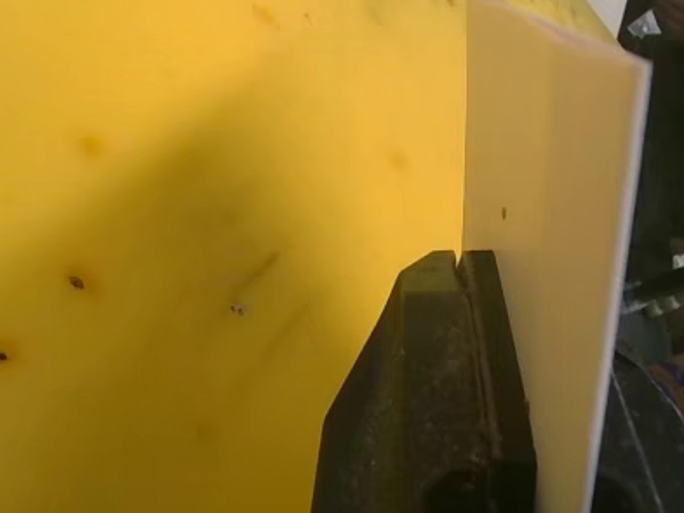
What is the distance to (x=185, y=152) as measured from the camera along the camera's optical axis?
12.8cm

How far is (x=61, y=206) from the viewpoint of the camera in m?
0.108

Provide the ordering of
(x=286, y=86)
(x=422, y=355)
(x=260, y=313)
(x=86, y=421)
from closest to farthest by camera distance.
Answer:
1. (x=422, y=355)
2. (x=86, y=421)
3. (x=260, y=313)
4. (x=286, y=86)

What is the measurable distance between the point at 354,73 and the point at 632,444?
0.137 metres

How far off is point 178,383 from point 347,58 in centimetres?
10.4

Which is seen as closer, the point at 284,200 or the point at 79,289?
the point at 79,289

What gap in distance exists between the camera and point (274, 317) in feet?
0.418

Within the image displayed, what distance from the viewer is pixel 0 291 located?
9.8 centimetres

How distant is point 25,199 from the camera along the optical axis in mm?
105

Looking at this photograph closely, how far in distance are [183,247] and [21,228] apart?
0.026 meters

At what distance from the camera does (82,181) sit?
11.2 centimetres

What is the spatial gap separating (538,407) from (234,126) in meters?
0.097

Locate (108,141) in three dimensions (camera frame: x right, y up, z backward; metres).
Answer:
(-0.038, 0.019, -0.118)

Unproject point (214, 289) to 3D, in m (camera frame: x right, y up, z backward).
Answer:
(-0.021, -0.006, -0.121)

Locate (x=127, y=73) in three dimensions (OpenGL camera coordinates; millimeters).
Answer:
(-38, 33, -127)

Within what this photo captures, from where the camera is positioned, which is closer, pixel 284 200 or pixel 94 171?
pixel 94 171

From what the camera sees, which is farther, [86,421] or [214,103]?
[214,103]

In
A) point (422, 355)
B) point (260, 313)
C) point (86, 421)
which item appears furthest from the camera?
point (260, 313)

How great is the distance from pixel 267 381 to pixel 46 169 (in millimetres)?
49

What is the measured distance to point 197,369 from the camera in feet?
0.369

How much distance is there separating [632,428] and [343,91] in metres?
0.128

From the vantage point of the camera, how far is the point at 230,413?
114mm

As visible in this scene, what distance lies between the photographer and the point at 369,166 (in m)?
0.168
